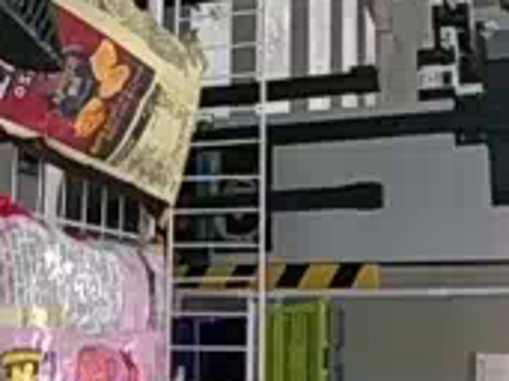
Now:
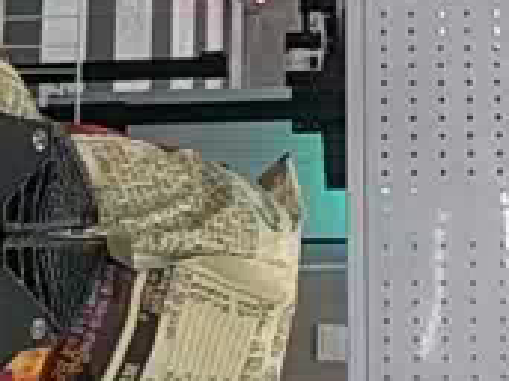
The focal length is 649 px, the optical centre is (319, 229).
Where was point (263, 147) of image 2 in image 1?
[422, 162]
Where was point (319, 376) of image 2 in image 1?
out of view
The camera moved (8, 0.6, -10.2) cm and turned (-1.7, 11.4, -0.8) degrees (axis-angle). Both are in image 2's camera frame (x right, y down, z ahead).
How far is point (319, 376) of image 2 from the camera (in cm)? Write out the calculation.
In image 1: out of view, so can't triangulate
Depth by eye: about 219.6 cm
